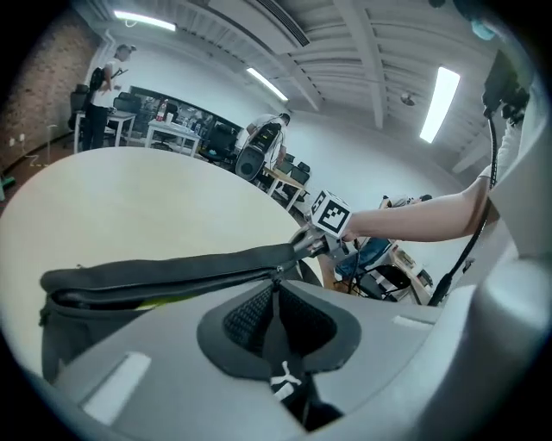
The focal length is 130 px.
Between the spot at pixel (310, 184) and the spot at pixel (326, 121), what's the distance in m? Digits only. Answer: 1.84
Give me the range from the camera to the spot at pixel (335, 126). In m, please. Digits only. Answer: 2.75
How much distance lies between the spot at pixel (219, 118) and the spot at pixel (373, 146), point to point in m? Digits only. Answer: 4.25
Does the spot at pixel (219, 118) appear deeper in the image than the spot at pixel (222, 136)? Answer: Yes
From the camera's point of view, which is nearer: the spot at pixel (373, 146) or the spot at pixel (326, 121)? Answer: spot at pixel (373, 146)
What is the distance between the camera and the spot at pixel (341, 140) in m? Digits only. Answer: 2.71
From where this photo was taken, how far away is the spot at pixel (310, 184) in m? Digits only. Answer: 3.28
